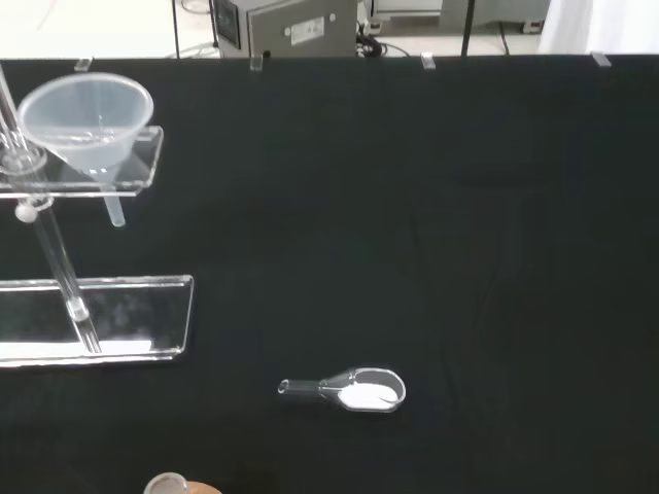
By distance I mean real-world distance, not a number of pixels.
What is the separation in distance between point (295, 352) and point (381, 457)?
12.4 cm

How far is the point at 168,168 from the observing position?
77.3 cm

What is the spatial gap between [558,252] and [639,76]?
18.49 inches

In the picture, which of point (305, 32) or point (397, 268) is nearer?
point (397, 268)

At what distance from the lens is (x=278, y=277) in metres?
0.636

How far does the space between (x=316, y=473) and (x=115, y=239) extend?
13.49 inches

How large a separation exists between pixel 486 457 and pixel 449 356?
0.099 metres

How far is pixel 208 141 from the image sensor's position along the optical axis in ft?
2.680

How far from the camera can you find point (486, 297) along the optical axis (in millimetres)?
624

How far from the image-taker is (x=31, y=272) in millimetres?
633

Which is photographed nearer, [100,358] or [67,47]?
[100,358]

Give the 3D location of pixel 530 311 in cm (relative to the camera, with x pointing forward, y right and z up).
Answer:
(61.3, 19.2, -6.1)

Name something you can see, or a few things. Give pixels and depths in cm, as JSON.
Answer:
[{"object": "scoop", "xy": [350, 391], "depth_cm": 52.3}, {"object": "funnel", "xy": [88, 121], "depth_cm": 47.2}]

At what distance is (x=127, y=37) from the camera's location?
8.789 feet

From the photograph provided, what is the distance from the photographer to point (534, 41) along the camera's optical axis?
265.0cm

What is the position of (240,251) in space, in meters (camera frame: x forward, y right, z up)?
(0.664, -0.097, -0.004)

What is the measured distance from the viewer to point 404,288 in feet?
2.067

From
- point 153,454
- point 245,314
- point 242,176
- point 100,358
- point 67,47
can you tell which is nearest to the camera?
point 153,454
